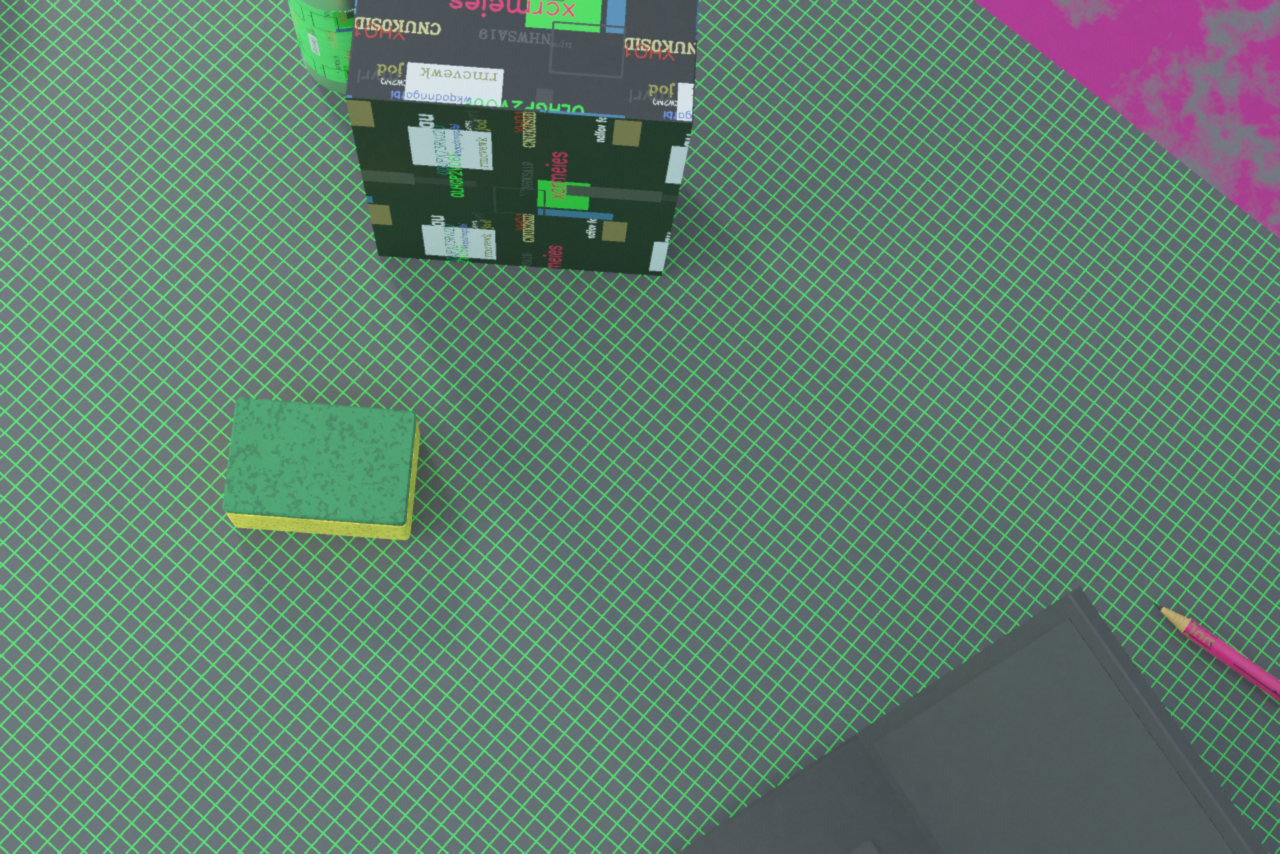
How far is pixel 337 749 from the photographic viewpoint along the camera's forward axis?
968mm

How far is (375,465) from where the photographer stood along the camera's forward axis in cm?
96.8

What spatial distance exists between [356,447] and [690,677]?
21.2 cm

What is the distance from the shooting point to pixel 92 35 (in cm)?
106.7

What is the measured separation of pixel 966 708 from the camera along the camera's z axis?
34.71 inches

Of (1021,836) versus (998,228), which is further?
(998,228)

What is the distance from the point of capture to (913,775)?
94.5cm

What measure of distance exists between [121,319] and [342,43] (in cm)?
19.2

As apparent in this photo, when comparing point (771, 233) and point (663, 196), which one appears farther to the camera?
point (771, 233)

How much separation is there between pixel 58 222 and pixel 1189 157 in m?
1.33

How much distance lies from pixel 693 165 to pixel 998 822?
40.3 cm

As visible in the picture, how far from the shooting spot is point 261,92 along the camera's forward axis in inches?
41.88

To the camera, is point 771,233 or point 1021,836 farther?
point 771,233

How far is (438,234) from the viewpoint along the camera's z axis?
1004 millimetres

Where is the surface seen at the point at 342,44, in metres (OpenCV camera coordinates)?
(-0.159, -0.205, 1.008)

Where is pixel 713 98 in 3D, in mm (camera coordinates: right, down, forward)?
(42, -189, 1080)

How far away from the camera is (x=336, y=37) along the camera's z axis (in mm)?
1000
